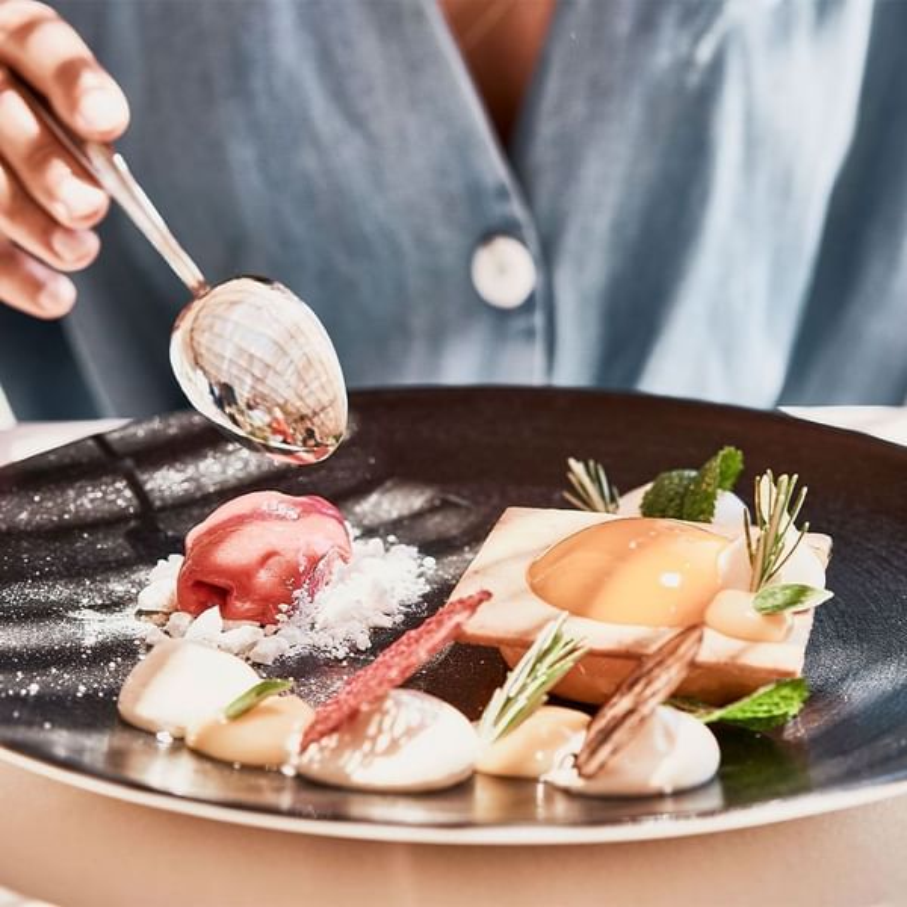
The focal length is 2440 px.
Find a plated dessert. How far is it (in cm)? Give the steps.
Position in the image: (531, 593)
Edges: (132, 671), (827, 593)
Apparent size = sqrt((827 - 132)**2 + (671 - 593)**2) = 699 px
True size ~ 17.0 cm
Distance = focal length * true size / apparent size = 2440 * 17.0 / 699 = 59.3 cm
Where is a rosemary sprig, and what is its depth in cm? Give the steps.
Position in the image: (531, 681)
Edges: (482, 741), (566, 614)
Apparent size = sqrt((566 - 482)**2 + (741 - 614)**2) = 152 px
True size ~ 3.5 cm
Distance = focal length * true size / apparent size = 2440 * 3.5 / 152 = 56.2 cm
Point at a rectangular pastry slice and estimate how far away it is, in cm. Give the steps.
Position in the image: (582, 587)
Edges: (467, 569), (803, 650)
Apparent size = sqrt((803 - 467)**2 + (650 - 569)**2) = 346 px
True size ~ 8.5 cm
Distance = focal length * true size / apparent size = 2440 * 8.5 / 346 = 59.9 cm
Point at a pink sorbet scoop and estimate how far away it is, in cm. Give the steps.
Position in the image: (260, 555)
Edges: (177, 590), (343, 522)
Apparent size = sqrt((343 - 177)**2 + (590 - 522)**2) = 179 px
True size ~ 5.0 cm
Distance = focal length * true size / apparent size = 2440 * 5.0 / 179 = 68.2 cm
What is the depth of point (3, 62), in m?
0.75
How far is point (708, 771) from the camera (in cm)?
54.6
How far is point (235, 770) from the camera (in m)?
0.56
